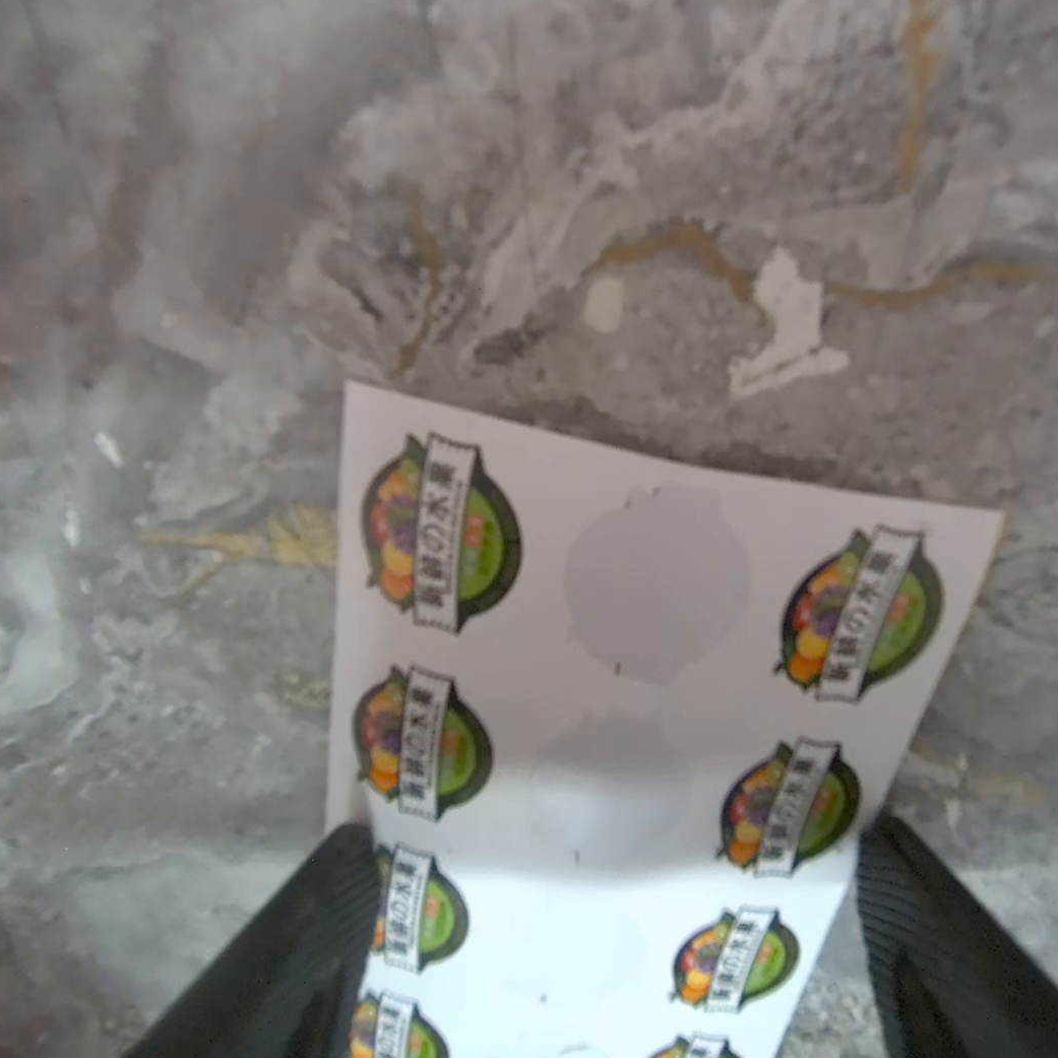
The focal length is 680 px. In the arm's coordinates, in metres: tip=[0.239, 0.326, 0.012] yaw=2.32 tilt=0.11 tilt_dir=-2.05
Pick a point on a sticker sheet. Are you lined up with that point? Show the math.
Sticker sheet: at (644, 649)
Spot straight below the gripper: (627, 857)
Gap right in the image ≈ 0.002 m
Gap up in the image ≈ 0.032 m
Image right, in the arm's axes = (cos(yaw), sin(yaw)) = (cos(2.32), sin(2.32)) = (-0.681, 0.732)
Image up, in the arm's axes = (-sin(yaw), cos(yaw)) = (-0.732, -0.681)
Move = gap right · image right + gap up · image up = 0.002 · (-0.681, 0.732) + 0.032 · (-0.732, -0.681) = (-0.025, -0.020) m
Goal = tip + move = (0.239, 0.326) + (-0.025, -0.020) = (0.214, 0.306) m
Distance to move = √((-0.025)² + (-0.020)²) = 0.032 m
Lined up (within 0.02 m)? 0.032 ≥ 0.02, so no
